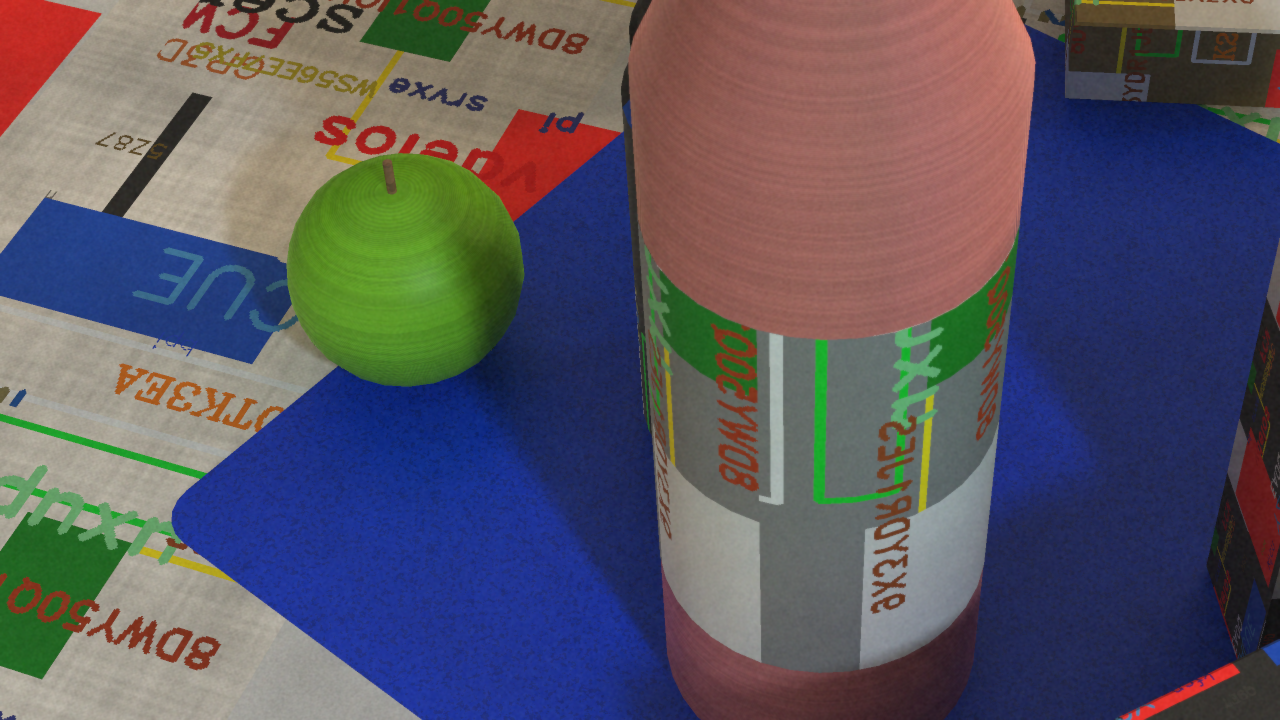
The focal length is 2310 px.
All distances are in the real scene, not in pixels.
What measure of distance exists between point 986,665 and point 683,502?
109mm

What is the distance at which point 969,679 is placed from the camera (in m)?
0.56

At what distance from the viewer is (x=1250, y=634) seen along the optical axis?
0.55m

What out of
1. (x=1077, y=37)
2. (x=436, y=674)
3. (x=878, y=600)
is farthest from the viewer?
(x=1077, y=37)

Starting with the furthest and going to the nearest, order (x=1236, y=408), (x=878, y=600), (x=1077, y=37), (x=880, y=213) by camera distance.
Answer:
(x=1077, y=37) → (x=1236, y=408) → (x=878, y=600) → (x=880, y=213)

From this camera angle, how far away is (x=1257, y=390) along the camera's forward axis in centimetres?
51.9

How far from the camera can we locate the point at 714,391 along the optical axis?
0.46m

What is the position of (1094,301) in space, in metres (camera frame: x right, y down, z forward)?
(0.126, -0.016, 0.641)

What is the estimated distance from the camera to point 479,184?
613 mm

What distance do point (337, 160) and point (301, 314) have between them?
9.9 centimetres

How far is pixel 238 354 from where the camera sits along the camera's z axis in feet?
2.11

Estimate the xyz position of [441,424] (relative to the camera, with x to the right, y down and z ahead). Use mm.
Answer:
(-54, 17, 622)

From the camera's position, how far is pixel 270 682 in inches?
22.41

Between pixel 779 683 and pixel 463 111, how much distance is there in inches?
9.97

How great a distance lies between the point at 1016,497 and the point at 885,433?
0.15 meters

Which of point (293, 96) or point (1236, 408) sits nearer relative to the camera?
point (1236, 408)

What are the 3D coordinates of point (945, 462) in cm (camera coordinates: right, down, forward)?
(6.3, 2.1, 47.2)

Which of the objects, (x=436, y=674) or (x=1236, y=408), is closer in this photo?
(x=436, y=674)

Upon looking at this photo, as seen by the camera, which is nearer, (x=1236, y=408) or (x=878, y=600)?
(x=878, y=600)

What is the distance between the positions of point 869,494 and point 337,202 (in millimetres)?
195

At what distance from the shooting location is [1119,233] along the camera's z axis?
658 millimetres

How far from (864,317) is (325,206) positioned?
8.49 inches

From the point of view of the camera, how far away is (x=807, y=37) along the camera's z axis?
395 mm
